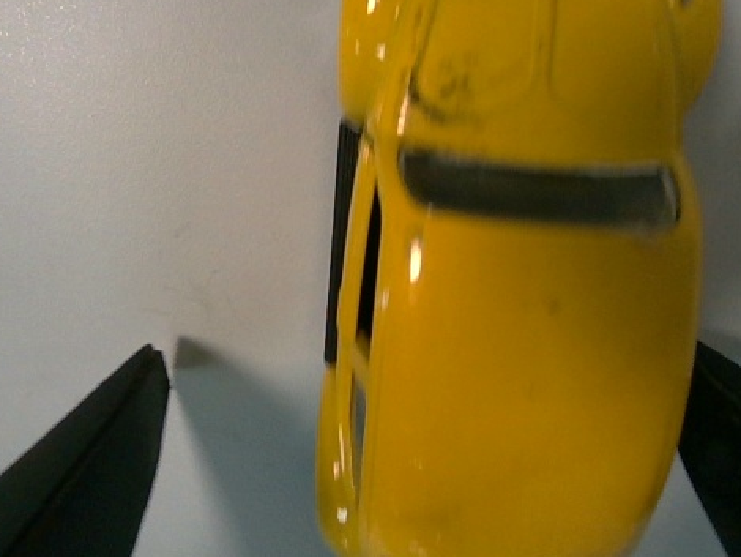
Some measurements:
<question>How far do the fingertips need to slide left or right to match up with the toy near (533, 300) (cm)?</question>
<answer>1.4 centimetres right</answer>
